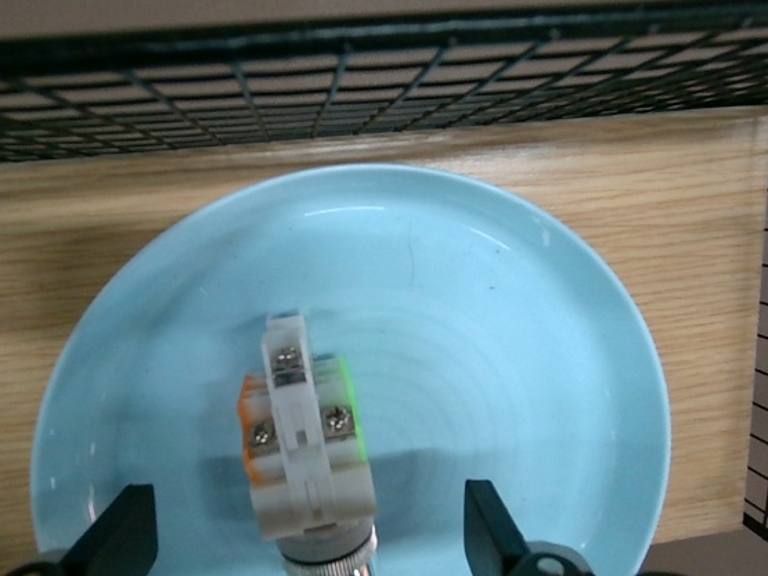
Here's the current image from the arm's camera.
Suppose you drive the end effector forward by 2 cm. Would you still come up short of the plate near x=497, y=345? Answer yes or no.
No.
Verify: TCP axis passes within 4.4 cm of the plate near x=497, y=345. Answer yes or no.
No.
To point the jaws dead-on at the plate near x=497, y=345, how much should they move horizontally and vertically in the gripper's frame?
Right 5.8 cm, then up 4.5 cm.
